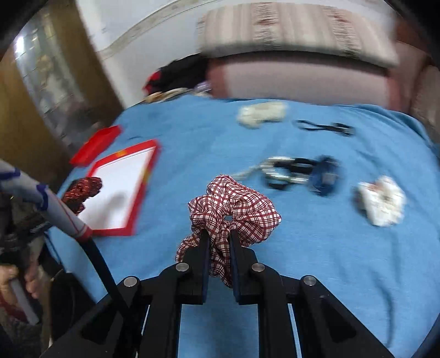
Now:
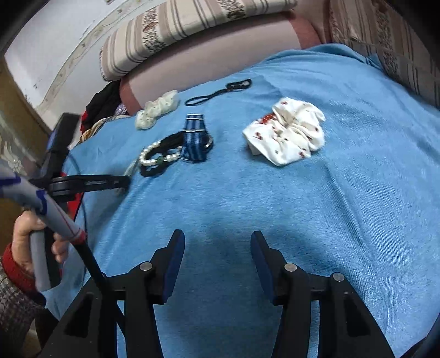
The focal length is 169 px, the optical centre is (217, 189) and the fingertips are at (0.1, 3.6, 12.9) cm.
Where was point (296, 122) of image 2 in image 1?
[390, 200]
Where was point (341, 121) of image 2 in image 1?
[409, 205]
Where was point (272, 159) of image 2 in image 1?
[373, 219]
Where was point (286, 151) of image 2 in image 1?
[381, 219]
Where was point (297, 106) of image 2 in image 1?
[392, 188]
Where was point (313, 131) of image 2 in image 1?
[398, 212]
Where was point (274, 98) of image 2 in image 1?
[370, 160]
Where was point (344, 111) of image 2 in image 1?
[411, 198]
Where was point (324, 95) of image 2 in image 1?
[400, 174]
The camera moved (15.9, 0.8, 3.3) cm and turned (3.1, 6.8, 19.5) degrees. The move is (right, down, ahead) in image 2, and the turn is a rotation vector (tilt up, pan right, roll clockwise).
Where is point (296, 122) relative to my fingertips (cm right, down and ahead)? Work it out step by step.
Same point in image 1: (390, 200)
Lens distortion: too large to triangulate
Depth ≈ 14.9 cm
Right of the camera ≈ 8.0 cm
Down from the camera ≈ -6.9 cm
From the fingertips = (right, down, depth) - fingertips = (8.0, -6.9, 14.9) - (0.1, 3.6, 12.9) = (7.9, -10.5, 2.0) cm
Between the fingers? no
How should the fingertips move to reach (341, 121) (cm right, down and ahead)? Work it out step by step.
Same point in image 1: (409, 205)
Lens distortion: too large to triangulate
Depth ≈ 15.4 cm
Right of the camera ≈ 15.4 cm
Down from the camera ≈ -8.4 cm
From the fingertips = (right, down, depth) - fingertips = (15.4, -8.4, 15.4) - (0.1, 3.6, 12.9) = (15.3, -12.0, 2.5) cm
Between the fingers? no
